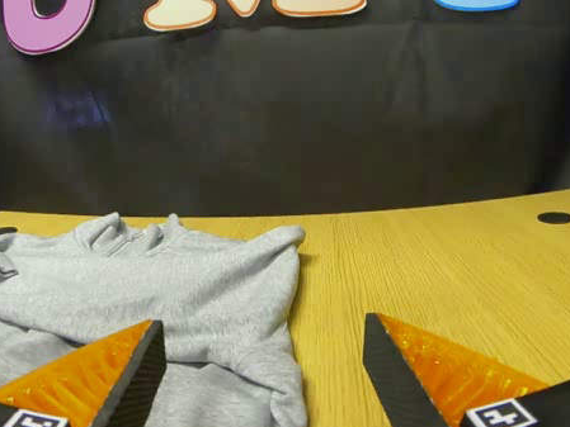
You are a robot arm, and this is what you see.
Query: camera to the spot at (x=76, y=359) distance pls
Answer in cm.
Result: 11.8 cm
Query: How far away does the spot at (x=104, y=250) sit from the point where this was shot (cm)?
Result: 50.4 cm
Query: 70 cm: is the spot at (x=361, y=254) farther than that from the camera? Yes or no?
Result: No
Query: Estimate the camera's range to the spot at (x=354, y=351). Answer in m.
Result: 0.273 m
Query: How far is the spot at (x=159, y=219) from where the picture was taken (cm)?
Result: 70.2 cm
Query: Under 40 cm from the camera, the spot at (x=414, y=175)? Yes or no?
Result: No
